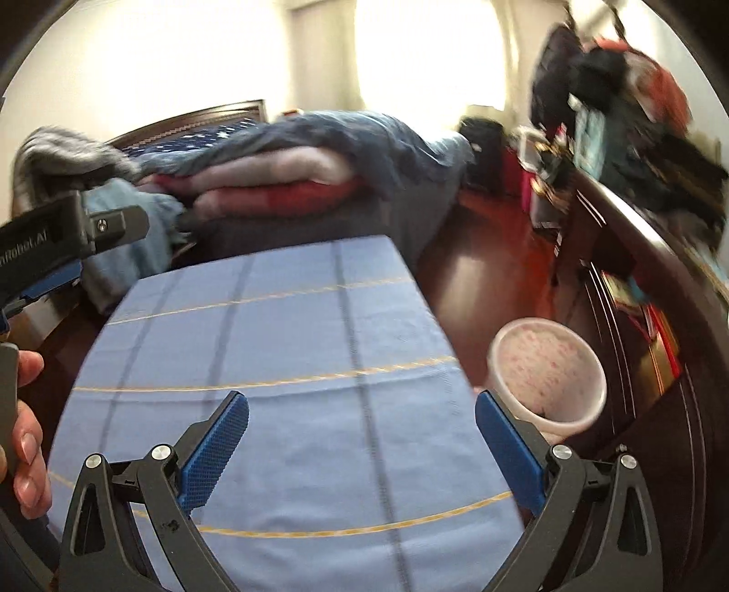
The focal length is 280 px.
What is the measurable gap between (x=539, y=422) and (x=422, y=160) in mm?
806

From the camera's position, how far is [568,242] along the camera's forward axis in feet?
3.197

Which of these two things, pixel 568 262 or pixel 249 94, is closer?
pixel 568 262

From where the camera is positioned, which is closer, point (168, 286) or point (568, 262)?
point (168, 286)

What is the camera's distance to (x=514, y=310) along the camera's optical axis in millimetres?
1101

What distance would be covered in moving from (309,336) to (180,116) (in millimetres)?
2517

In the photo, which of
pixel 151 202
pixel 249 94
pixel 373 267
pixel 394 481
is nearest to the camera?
pixel 394 481

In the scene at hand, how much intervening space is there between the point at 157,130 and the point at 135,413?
2366 mm

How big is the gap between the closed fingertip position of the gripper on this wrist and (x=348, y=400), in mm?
139

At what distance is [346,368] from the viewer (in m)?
0.290

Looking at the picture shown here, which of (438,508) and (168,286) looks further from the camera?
(168,286)

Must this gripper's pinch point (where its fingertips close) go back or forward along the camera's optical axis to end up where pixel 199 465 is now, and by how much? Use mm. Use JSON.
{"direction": "back", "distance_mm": 63}

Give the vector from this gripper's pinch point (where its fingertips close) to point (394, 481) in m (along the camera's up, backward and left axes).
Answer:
(-0.099, -0.066, -0.027)

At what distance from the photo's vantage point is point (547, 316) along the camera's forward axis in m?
1.055

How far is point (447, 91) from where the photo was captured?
207.7 centimetres

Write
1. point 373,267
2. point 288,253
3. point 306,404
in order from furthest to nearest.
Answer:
point 288,253 > point 373,267 > point 306,404

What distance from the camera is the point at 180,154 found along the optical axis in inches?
31.43

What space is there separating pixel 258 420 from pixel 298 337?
11.6cm

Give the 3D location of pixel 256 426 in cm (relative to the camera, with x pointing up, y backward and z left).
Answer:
(-10.8, -23.9, 9.9)

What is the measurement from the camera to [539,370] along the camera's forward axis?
47.9 cm

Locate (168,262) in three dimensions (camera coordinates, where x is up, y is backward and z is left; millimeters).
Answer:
(150, -680, 568)

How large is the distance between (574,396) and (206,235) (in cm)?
107.8

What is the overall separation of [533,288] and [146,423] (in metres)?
1.509

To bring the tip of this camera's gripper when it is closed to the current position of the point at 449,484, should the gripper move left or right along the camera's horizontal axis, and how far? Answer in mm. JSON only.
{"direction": "right", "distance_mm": 72}

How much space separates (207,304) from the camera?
1.291 ft

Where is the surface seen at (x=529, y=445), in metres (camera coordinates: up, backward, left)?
(-0.041, -0.067, -0.052)

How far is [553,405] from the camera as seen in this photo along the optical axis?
1.500 feet
